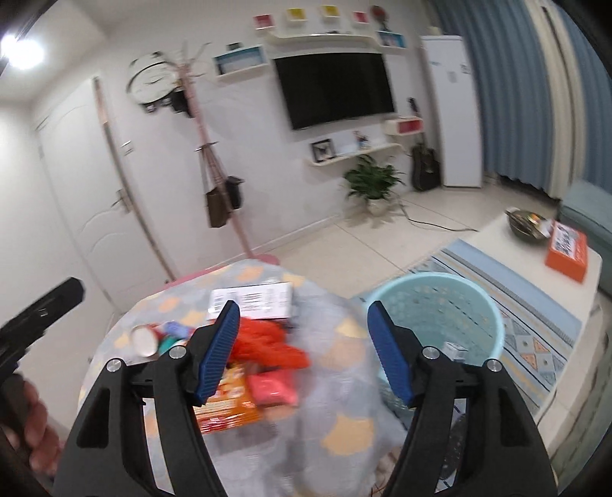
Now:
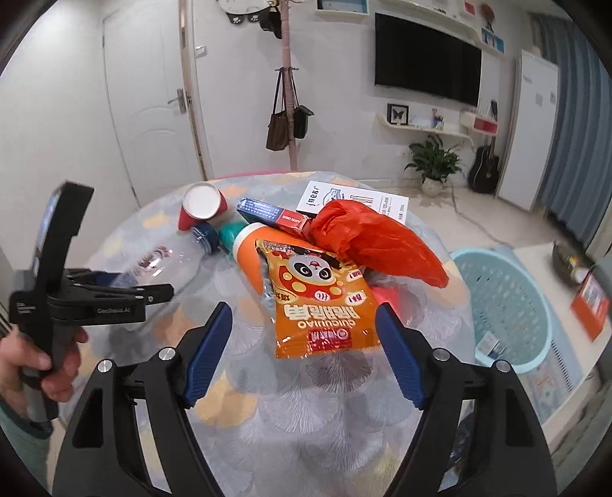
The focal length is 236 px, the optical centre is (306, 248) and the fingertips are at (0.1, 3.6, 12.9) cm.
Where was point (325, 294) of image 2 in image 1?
[219, 392]
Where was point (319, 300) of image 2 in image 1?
[214, 397]
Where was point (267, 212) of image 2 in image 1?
[182, 334]
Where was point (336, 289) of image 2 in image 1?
[227, 386]
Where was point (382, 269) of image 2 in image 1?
[258, 363]
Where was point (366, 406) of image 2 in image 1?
[278, 458]
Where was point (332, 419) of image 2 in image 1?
[255, 470]
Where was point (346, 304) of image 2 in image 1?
[230, 397]
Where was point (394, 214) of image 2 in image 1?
[276, 305]
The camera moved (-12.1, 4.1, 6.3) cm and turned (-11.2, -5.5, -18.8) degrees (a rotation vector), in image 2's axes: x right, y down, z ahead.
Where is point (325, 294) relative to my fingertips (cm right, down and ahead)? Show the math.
In image 1: (219, 392)
Lens distortion: too large to triangulate
Depth ≈ 16.3 cm
Right of the camera = (x - centre x) * depth / focal length = (325 - 306) * 16.3 / 236 = 1.3 cm
Down from the camera = (y - centre y) * depth / focal length = (294 - 248) * 16.3 / 236 = 3.2 cm
From the fingertips = (right, down, depth) - fingertips = (1.3, 3.2, 16.3) - (0.1, 3.6, 12.9) = (1.2, -0.4, 3.4) cm
If I closed now, would that point be between the fingertips? no
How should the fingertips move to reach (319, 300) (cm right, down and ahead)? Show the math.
In image 1: (214, 397)
Lens distortion: too large to triangulate
Depth ≈ 15.6 cm
Right of the camera = (x - centre x) * depth / focal length = (319 - 306) * 15.6 / 236 = 0.9 cm
Down from the camera = (y - centre y) * depth / focal length = (300 - 248) * 15.6 / 236 = 3.4 cm
From the fingertips = (right, down, depth) - fingertips = (0.9, 3.4, 15.6) - (0.1, 3.6, 12.9) = (0.8, -0.2, 2.7) cm
If I closed now, would that point be between the fingertips? no
